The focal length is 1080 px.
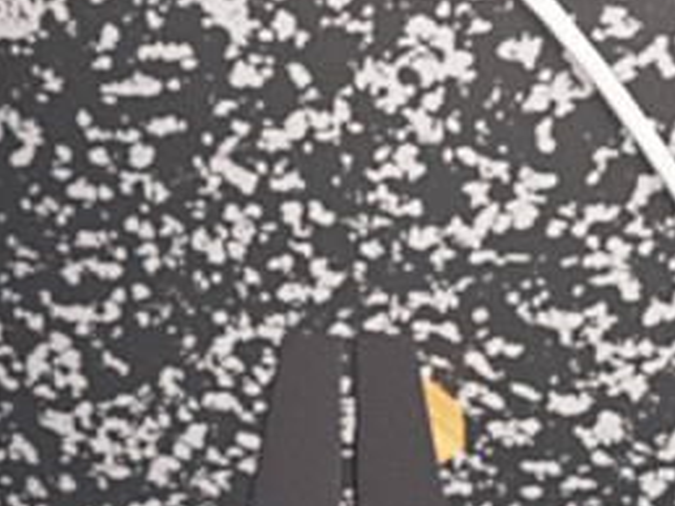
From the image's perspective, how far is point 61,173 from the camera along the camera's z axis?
0.34 m

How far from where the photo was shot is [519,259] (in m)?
0.35

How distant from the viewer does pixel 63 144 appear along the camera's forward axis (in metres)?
0.34

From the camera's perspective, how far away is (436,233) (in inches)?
13.59

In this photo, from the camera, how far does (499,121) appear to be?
0.32 metres

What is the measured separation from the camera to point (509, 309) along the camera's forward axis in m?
0.36
